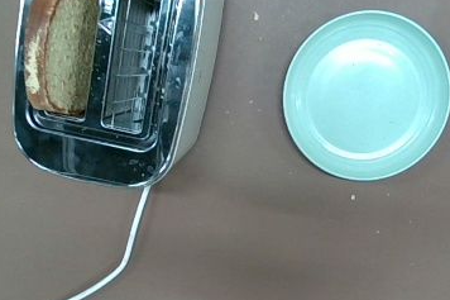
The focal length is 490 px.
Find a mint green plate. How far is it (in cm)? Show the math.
Pixel: (367, 85)
Opposite edges: (306, 156), (428, 34)
Size in the image = √((428 − 306)² + (156 − 34)²) = 173 px
True size ≈ 19.8 cm
Distance = focal length × true size / size in the image = 490 × 19.8 / 173 = 56.1 cm
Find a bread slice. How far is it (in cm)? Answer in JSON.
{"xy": [63, 13], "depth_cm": 39.1}
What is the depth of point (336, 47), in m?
0.581
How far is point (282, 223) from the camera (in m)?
0.645
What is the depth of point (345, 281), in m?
0.663
